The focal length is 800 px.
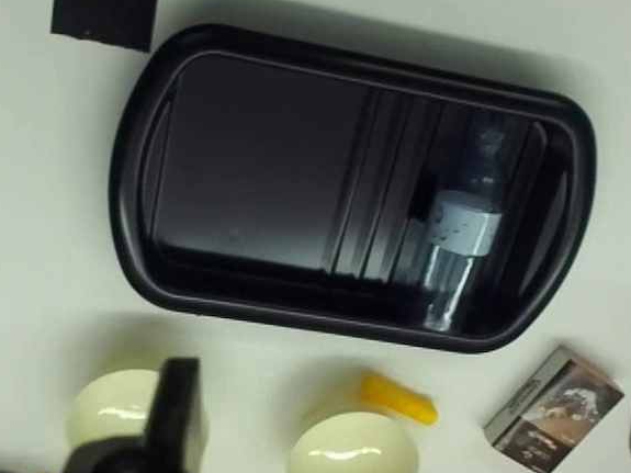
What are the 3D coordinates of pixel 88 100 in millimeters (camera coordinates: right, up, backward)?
(-117, 70, -411)

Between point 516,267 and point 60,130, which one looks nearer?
point 60,130

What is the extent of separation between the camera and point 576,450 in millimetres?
547

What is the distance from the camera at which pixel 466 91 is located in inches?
16.16

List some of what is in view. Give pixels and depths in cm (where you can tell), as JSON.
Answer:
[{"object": "cream bowl", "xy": [353, 466], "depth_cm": 50.0}, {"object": "small box", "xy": [553, 410], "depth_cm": 49.2}, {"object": "clear bottle", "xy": [462, 226]}, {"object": "black tray", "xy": [256, 170], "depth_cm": 42.9}]

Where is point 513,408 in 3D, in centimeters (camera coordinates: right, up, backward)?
(12.3, -10.9, -51.1)

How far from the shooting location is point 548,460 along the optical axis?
508mm

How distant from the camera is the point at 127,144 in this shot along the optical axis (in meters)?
0.391

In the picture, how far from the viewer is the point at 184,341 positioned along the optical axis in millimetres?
473

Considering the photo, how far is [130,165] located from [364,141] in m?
0.123

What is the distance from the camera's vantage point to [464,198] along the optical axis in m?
0.430

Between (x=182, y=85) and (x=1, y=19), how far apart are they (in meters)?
0.093

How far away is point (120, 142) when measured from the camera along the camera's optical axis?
0.391 meters

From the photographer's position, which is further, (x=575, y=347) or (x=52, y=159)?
(x=575, y=347)

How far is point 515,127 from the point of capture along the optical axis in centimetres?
42.6

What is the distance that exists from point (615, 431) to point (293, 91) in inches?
12.64

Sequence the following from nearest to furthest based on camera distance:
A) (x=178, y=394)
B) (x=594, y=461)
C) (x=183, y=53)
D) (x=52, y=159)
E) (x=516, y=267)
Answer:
(x=178, y=394)
(x=183, y=53)
(x=52, y=159)
(x=516, y=267)
(x=594, y=461)

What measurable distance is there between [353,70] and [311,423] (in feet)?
0.708
